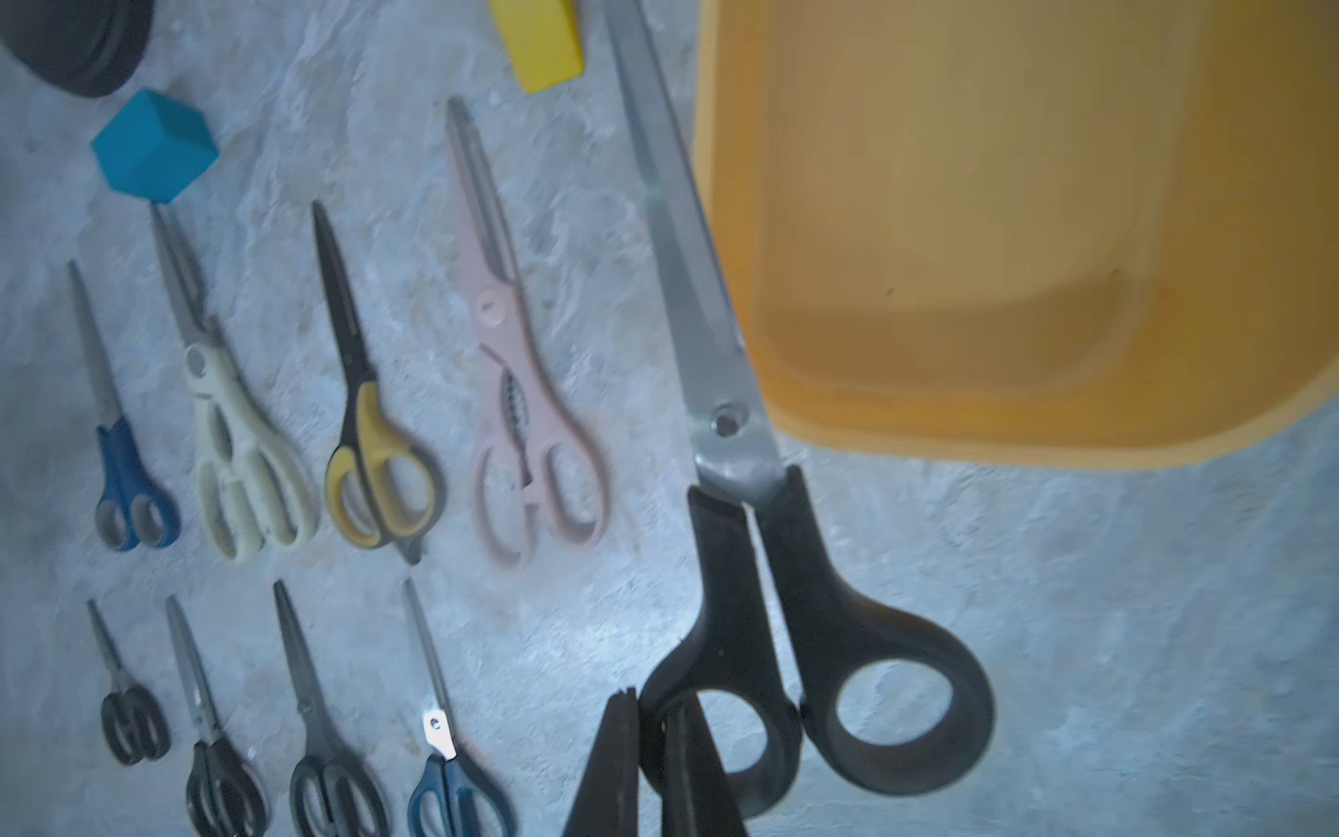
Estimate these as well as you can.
measured depth of the dark blue scissors at (137, 510) (metres): 0.32
dist the black-handled steel scissors at (848, 632) to the broad bright blade at (741, 472) (metres): 0.03
viewer distance to the teal block at (155, 149) (metres): 0.25
